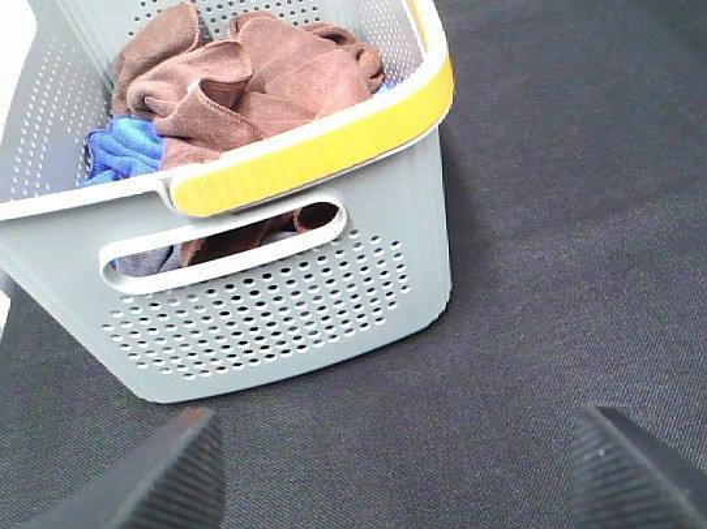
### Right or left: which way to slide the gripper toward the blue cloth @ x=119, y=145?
Left!

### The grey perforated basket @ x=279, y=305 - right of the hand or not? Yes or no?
no

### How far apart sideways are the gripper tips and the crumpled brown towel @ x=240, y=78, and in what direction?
Just about 10.7 centimetres to the left.

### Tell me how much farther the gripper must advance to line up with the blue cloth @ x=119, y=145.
Something like 39.0 centimetres.

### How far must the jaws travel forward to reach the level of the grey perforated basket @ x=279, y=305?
Something like 23.8 centimetres.

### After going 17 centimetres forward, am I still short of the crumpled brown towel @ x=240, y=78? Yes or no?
yes

